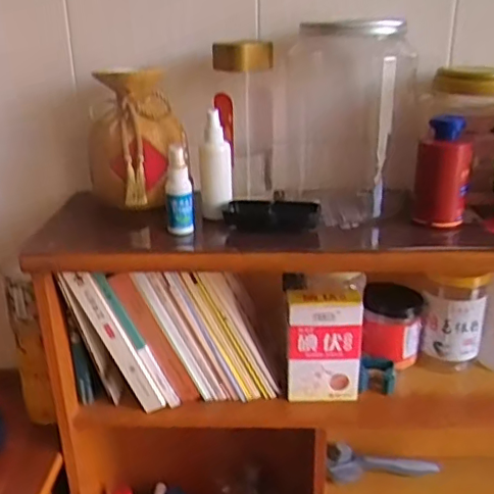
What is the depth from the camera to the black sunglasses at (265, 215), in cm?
70.4
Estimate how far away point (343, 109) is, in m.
0.672
